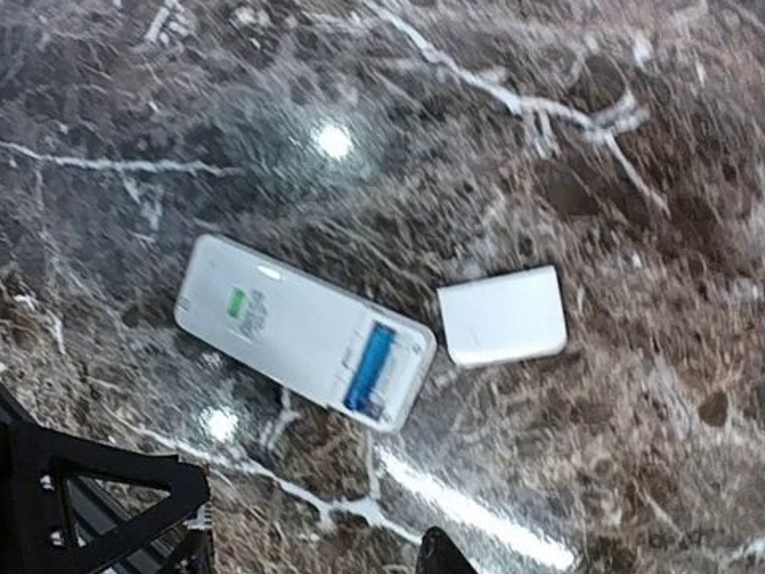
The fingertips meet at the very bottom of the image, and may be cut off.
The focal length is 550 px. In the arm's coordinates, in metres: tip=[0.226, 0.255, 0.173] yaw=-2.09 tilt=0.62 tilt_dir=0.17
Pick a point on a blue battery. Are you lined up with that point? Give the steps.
Blue battery: pixel (381, 338)
Going straight down, the gripper lands at: (462, 392)
Error right in the picture ≈ -0.035 m
Error up in the picture ≈ 0.026 m
Picture right, in the arm's axes = (cos(yaw), sin(yaw)) = (cos(-2.09), sin(-2.09)) = (-0.496, -0.868)
Picture up, in the arm's axes = (-sin(yaw), cos(yaw)) = (0.868, -0.496)
Move = error right * picture right + error up * picture up = -0.035 * (-0.496, -0.868) + 0.026 * (0.868, -0.496) = (0.040, 0.017) m
Goal = tip + move = (0.226, 0.255) + (0.040, 0.017) = (0.266, 0.272) m
Length of the move = sqrt(0.040^2 + 0.017^2) = 0.043 m
Lined up (within 0.02 m)? 0.043 >= 0.02, so no
